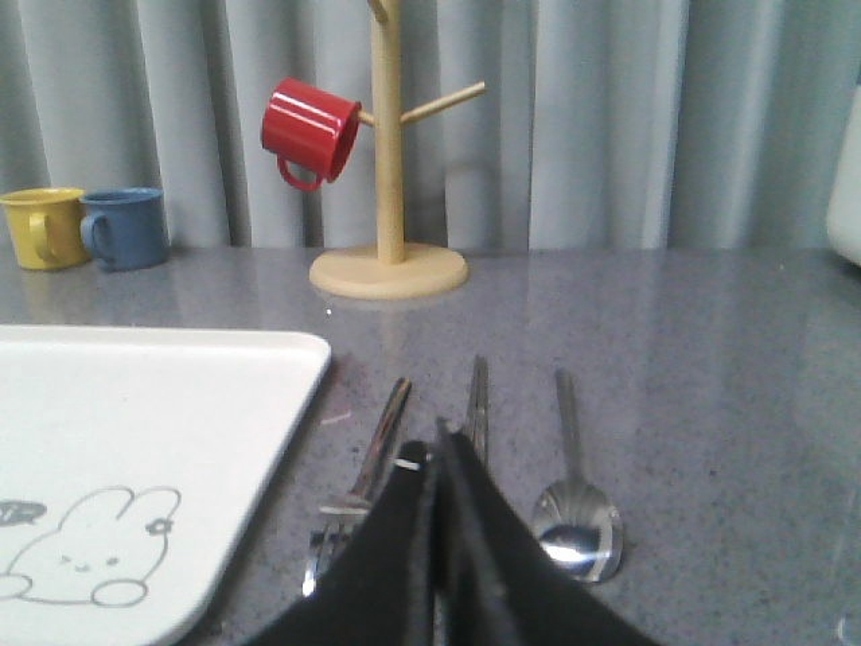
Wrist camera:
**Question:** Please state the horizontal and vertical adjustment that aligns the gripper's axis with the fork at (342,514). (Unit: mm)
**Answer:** left 41 millimeters, then down 116 millimeters

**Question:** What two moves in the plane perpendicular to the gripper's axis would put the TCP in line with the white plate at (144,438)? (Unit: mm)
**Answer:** left 153 millimeters, then down 116 millimeters

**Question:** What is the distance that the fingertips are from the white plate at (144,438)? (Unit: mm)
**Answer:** about 281 millimeters

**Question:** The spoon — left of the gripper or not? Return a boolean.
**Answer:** false

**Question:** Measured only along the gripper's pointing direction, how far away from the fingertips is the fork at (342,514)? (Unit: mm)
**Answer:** about 143 millimeters

